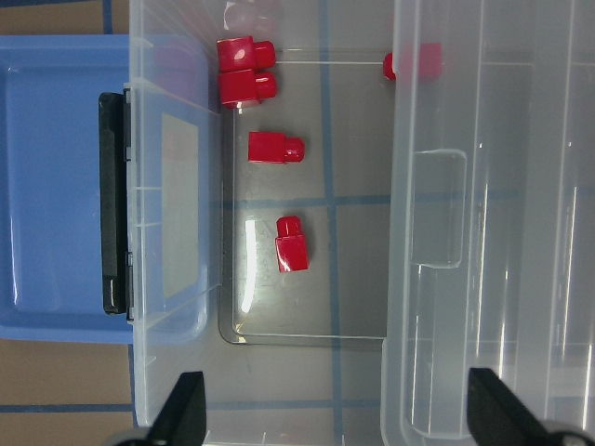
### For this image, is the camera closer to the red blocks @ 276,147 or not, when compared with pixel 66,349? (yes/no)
yes

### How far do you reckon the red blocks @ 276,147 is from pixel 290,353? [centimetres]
23.5 cm

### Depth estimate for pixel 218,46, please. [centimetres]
43.5 cm

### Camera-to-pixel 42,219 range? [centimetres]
49.3 cm

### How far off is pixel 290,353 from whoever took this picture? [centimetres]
50.0 cm

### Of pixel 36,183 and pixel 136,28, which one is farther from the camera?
pixel 36,183

